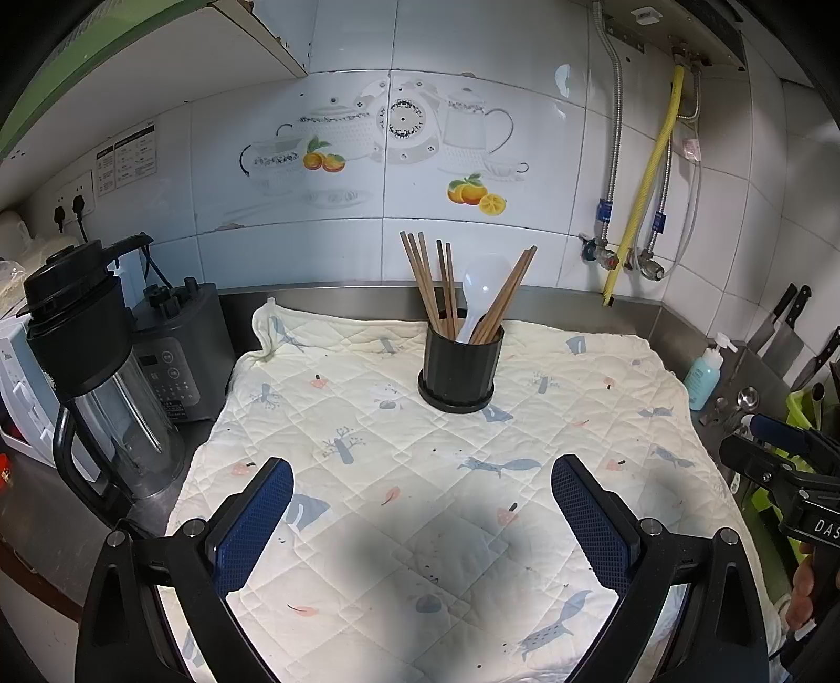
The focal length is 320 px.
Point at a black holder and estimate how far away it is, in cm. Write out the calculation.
Location: (456, 378)
Edge pixels: (423, 359), (494, 372)
Size in pixels = √((494 - 423)² + (372 - 359)²) = 72 px
Actual size ≈ 9.7 cm
Depth = focal length × actual size / size in pixels = 320 × 9.7 / 72 = 43.1 cm
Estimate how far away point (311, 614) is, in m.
0.212
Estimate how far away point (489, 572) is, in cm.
25.9
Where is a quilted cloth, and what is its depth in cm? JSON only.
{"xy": [424, 553], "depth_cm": 27.6}
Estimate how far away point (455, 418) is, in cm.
43.4
